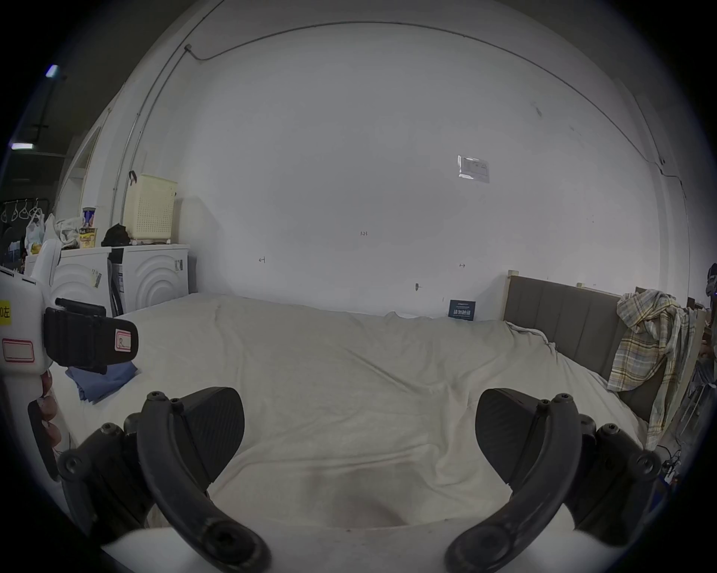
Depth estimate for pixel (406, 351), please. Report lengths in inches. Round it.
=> 28 in
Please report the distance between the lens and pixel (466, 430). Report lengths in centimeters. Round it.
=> 33 cm
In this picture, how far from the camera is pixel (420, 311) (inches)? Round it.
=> 49 in
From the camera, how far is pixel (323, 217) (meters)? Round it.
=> 1.22 m
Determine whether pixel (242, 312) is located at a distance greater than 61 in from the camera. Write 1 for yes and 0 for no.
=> 0
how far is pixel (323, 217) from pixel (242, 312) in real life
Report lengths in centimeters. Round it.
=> 71 cm
